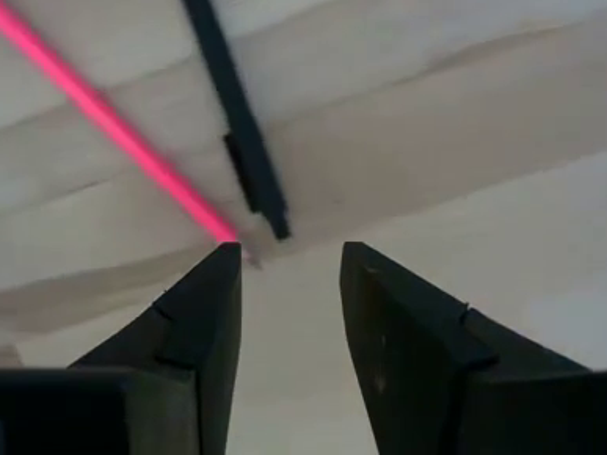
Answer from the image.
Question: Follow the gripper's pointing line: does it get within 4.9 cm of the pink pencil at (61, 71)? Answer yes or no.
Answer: No

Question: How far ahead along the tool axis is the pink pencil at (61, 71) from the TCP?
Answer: 3.3 in

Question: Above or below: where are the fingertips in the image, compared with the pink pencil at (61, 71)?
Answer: Below

